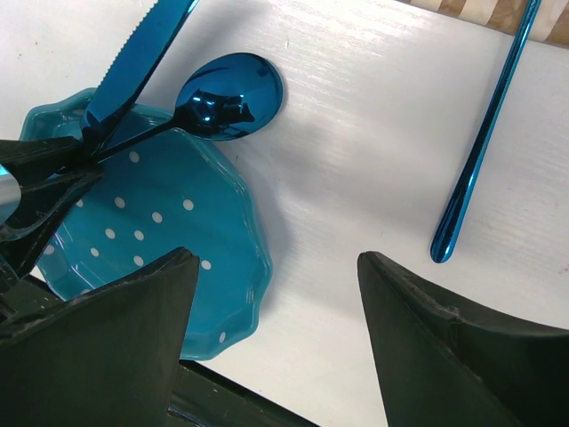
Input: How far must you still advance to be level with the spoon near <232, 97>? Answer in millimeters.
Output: 67 mm.
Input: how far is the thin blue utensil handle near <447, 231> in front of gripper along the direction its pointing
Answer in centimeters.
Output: 3.4 cm.
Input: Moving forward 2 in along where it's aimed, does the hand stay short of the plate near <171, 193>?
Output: Yes.
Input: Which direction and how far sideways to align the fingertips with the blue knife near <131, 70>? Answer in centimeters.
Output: Left by 7.1 cm.
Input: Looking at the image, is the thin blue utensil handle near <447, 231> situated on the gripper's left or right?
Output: Right.
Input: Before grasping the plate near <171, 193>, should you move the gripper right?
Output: No.
